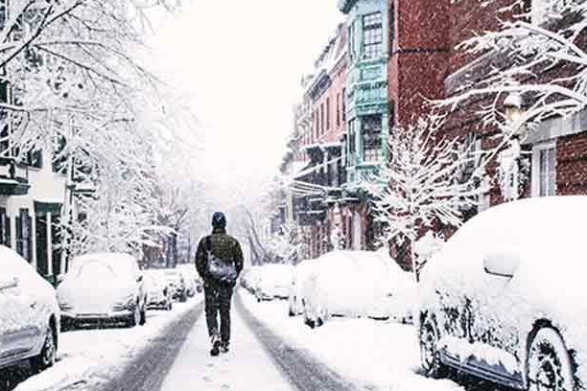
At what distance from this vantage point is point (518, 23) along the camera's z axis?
9632mm

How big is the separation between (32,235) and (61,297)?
45.4ft

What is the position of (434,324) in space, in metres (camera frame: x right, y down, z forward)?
(1.46, 1.35, 8.07)

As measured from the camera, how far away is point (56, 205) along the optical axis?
3102 centimetres

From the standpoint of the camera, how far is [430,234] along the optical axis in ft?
71.8

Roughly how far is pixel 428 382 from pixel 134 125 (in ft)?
33.3

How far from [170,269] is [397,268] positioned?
69.7 feet

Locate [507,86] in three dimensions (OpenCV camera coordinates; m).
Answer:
(2.72, -1.37, 10.20)

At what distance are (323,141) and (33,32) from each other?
33.2 m

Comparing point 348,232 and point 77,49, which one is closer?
point 77,49

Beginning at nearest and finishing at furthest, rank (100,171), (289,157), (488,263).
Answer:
(488,263) → (100,171) → (289,157)

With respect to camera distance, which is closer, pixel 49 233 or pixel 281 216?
pixel 49 233

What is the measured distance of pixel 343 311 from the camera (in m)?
13.6

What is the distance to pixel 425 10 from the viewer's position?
29742 mm

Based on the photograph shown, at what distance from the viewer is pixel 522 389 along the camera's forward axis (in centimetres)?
627

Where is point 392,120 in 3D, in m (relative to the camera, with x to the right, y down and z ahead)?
(3.71, -2.80, 29.70)

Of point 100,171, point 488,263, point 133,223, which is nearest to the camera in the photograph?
point 488,263

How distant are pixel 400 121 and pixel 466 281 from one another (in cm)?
2124

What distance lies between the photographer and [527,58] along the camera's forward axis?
1670cm

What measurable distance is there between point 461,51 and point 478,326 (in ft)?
41.6

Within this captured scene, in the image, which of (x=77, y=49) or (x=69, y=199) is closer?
(x=77, y=49)

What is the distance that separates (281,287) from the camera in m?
29.9

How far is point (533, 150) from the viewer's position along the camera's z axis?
16264 millimetres
